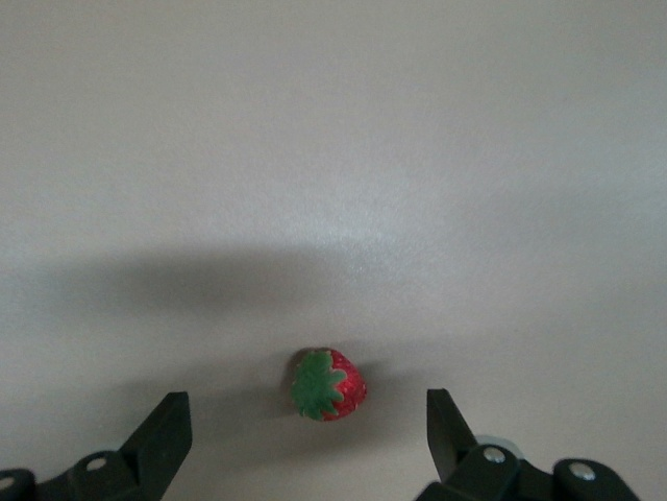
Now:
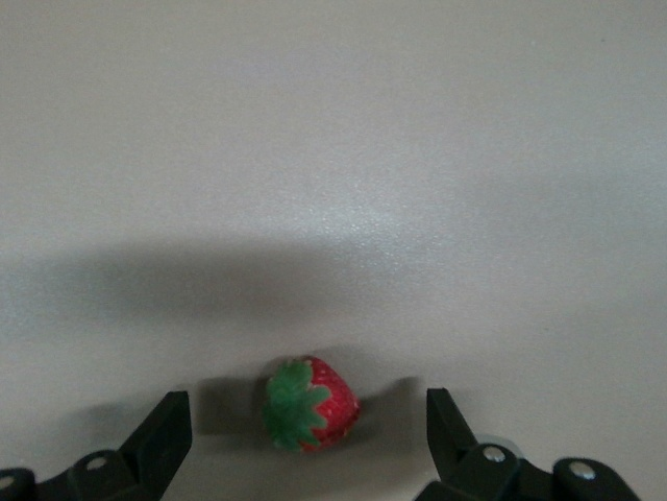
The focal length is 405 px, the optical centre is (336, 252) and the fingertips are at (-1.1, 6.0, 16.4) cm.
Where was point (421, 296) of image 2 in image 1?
[420, 295]
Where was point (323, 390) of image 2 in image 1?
[340, 373]
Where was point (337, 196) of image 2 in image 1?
[340, 211]
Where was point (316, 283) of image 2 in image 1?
[321, 285]
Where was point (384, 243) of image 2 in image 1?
[382, 250]
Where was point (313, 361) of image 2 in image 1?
[331, 352]
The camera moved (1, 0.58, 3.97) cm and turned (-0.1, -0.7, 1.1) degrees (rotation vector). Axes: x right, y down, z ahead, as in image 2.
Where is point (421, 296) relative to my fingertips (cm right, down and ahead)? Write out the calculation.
Match in image 1: (420, 295)
Lens distortion: small
With the camera's turn undone = (420, 295) rotated by (0.1, 0.7, -1.1) degrees = (426, 293)
Disparity in x = 426 − 421 = 5 px, too small to triangulate
Estimated depth ≈ 16.5 cm
Right of the camera = (x − centre x) × depth ÷ focal length = (421 − 336) × 16.5 ÷ 405 = 3.5 cm
Down from the camera = (y − centre y) × depth ÷ focal length = (296 − 252) × 16.5 ÷ 405 = 1.8 cm
From the fingertips = (right, down, depth) − fingertips = (3.5, 1.8, 16.5) − (-1.1, 6.0, 16.4) = (4.6, -4.2, 0.1) cm
Would the fingertips close on that exact spot? no
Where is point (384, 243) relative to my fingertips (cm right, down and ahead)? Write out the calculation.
Match in image 1: (382, 250)
Lens distortion: small
With the camera's turn undone = (382, 250) rotated by (0.1, 0.7, -1.1) degrees = (387, 248)
Disparity in y = 248 − 243 = 5 px, too small to triangulate
Estimated depth ≈ 16.4 cm
Right of the camera = (x − centre x) × depth ÷ focal length = (384 − 336) × 16.4 ÷ 405 = 1.9 cm
Down from the camera = (y − centre y) × depth ÷ focal length = (243 − 252) × 16.4 ÷ 405 = -0.4 cm
From the fingertips = (right, down, depth) − fingertips = (1.9, -0.4, 16.4) − (-1.1, 6.0, 16.4) = (3.0, -6.4, 0.0) cm
Would the fingertips close on that exact spot? no
